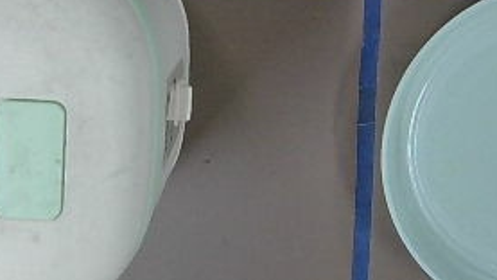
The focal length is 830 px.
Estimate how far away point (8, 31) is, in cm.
29.5
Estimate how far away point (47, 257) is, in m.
0.31
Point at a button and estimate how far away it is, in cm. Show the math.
Location: (27, 182)
Edges: (27, 219), (30, 101)
Span in pixels = √((30 - 27)² + (219 - 101)²) = 118 px
True span ≈ 4.4 cm
Depth = focal length · true span / span in pixels = 830 · 4.4 / 118 = 30.9 cm
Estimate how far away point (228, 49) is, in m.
0.48
